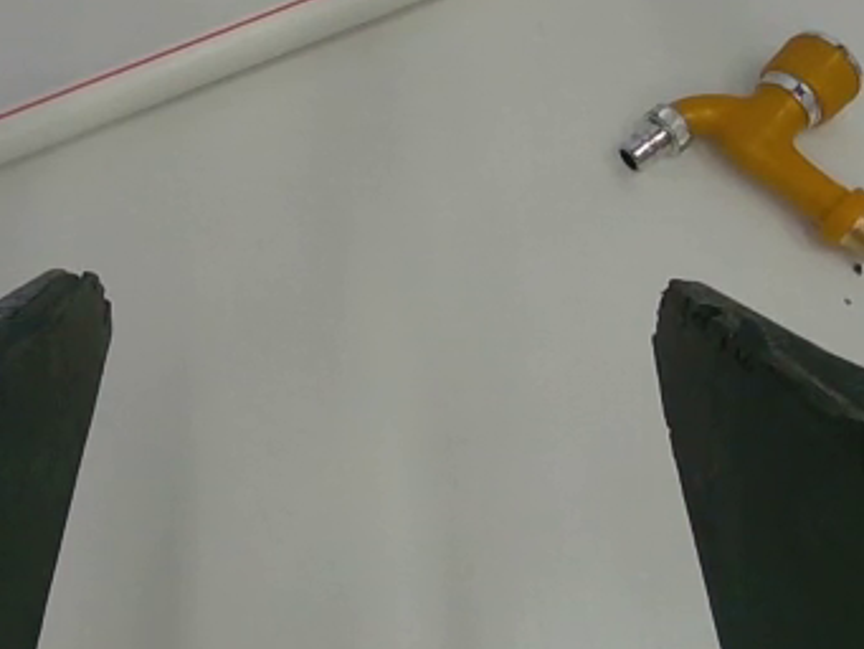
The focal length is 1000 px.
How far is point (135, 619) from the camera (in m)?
0.360
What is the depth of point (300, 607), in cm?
35.9
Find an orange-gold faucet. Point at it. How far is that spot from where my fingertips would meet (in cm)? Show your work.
Where the fingertips would meet: pixel (377, 302), depth ≈ 14.9 cm
Orange-gold faucet: pixel (812, 79), depth ≈ 43.0 cm
Ahead = object depth − fingertip depth = 43.0 − 14.9 = 28.1 cm
Right of the fingertips ≈ 18.2 cm
Down from the fingertips ≈ -6.2 cm
Straight-line distance = √(ahead² + right² + down²) = √(28.1² + 18.2² + (-6.2)²) = 34.0 cm
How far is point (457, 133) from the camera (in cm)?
46.4
